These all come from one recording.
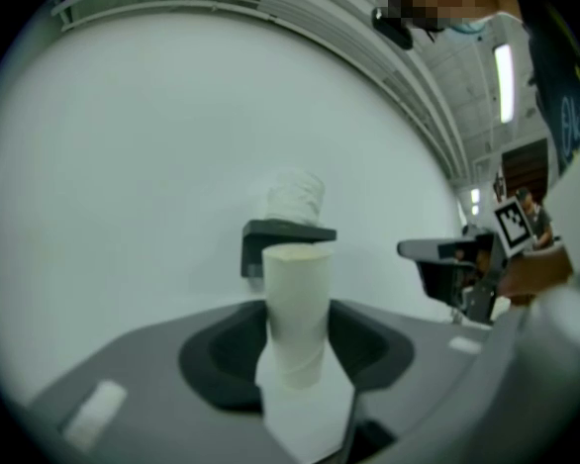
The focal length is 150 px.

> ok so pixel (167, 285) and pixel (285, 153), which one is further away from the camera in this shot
pixel (285, 153)
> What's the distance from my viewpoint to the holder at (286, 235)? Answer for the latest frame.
237 mm
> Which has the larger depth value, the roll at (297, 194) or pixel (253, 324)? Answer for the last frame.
the roll at (297, 194)
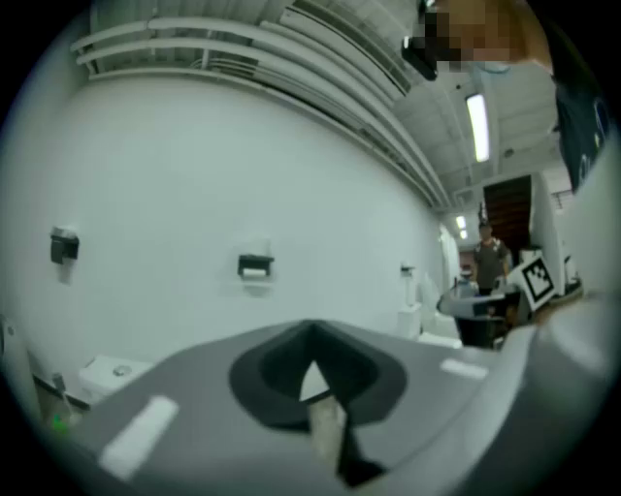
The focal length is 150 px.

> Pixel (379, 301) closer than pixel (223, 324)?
no
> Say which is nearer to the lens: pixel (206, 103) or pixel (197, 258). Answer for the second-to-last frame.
pixel (197, 258)
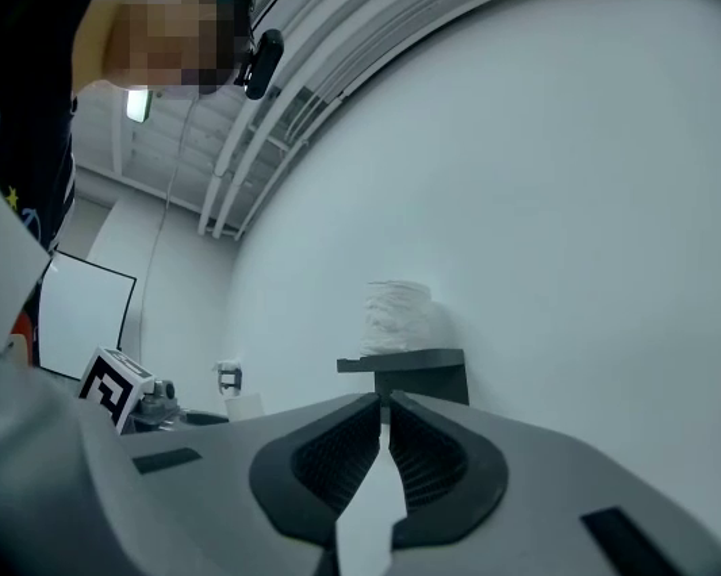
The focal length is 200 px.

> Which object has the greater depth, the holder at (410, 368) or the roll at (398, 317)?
the roll
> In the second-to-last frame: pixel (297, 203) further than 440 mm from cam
yes
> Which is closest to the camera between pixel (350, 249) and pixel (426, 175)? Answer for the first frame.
pixel (350, 249)
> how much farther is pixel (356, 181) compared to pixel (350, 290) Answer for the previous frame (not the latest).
287 mm
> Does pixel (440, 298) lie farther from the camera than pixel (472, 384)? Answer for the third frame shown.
yes
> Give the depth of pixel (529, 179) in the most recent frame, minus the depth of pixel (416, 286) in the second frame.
-1655 mm
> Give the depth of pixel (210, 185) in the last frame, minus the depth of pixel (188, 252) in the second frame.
948 mm
